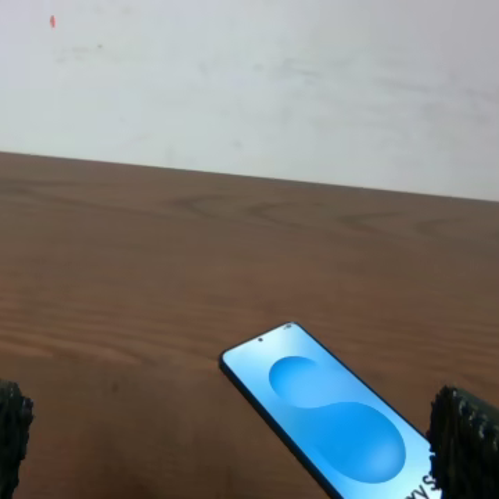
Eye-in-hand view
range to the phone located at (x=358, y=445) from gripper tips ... 206 mm
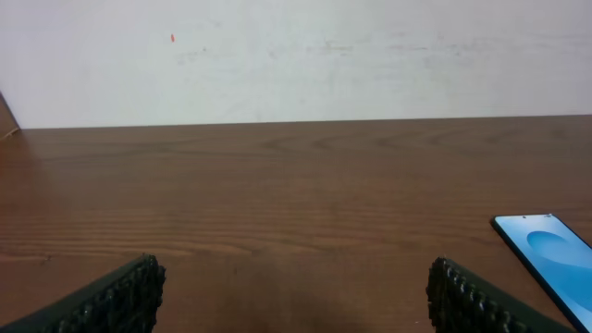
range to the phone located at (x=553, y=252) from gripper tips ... 334 mm
